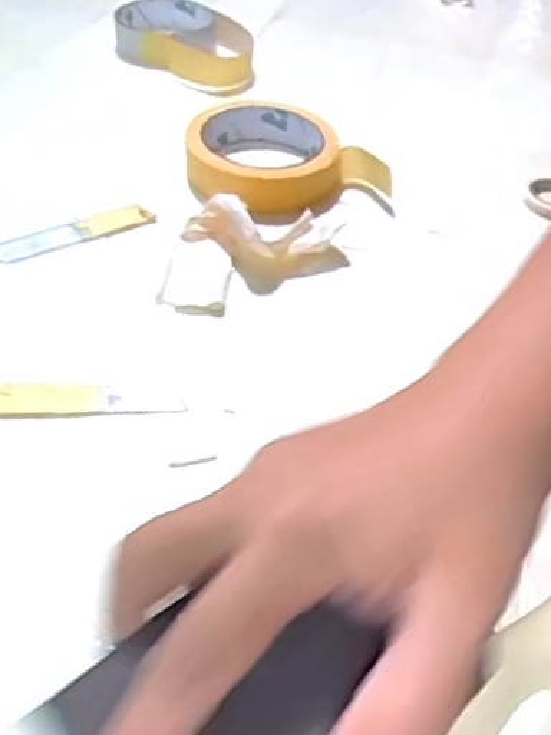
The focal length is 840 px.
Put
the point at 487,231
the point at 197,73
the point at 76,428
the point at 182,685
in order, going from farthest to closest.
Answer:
the point at 197,73 → the point at 487,231 → the point at 76,428 → the point at 182,685

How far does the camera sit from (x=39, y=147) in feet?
1.869

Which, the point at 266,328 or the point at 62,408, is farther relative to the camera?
the point at 266,328

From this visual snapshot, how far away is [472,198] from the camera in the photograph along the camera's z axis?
1.782 ft

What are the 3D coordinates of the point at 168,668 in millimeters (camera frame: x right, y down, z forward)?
(-24, 69, 196)

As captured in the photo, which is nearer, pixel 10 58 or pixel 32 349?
pixel 32 349

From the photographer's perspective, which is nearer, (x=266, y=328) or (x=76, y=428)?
(x=76, y=428)

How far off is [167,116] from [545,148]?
0.931ft

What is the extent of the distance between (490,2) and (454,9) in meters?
0.050

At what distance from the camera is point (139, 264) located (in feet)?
1.567

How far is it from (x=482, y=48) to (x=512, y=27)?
7.0 centimetres

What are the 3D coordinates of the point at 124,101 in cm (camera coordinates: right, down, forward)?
(-11.6, -20.5, 64.9)

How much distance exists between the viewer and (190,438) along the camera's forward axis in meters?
0.391

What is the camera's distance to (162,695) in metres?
0.194

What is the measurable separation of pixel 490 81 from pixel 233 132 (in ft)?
0.842

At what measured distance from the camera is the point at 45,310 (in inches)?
17.57

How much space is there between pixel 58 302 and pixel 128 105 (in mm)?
257

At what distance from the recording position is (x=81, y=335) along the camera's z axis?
435mm

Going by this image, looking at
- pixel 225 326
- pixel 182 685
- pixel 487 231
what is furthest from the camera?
pixel 487 231

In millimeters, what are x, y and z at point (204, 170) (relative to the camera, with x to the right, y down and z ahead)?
(-44, -123, 526)

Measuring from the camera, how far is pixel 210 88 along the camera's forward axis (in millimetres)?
637

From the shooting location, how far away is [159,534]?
0.224m

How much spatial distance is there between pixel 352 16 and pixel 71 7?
25.5 cm
